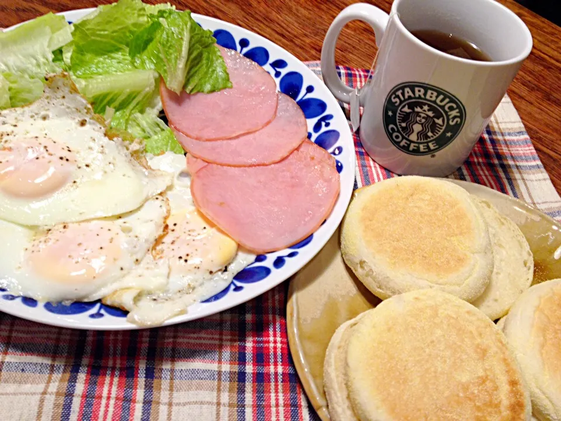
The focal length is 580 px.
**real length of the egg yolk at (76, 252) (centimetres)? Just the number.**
5.2

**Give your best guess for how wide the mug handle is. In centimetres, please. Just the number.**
3.6

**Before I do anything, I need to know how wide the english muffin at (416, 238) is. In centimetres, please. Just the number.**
8.9

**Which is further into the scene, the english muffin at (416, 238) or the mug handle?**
mug handle

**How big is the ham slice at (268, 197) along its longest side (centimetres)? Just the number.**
8.3

